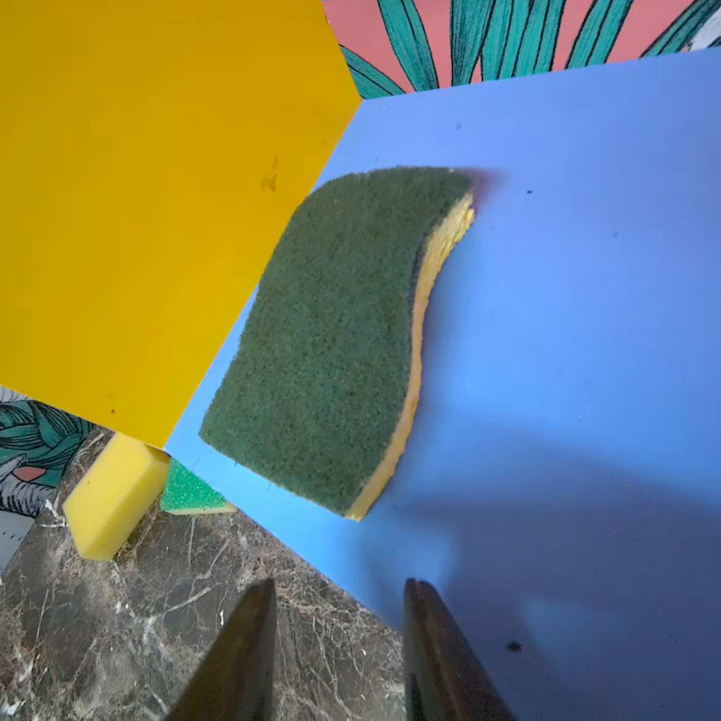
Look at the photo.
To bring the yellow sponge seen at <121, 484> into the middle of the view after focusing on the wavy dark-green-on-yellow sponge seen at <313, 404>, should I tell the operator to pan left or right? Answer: left
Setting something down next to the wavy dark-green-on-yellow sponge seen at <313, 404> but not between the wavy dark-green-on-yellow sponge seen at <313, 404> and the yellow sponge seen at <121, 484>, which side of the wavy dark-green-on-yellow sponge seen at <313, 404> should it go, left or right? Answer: right
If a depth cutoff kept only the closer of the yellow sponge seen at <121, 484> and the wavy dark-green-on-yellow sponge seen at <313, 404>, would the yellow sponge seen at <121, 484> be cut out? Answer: yes
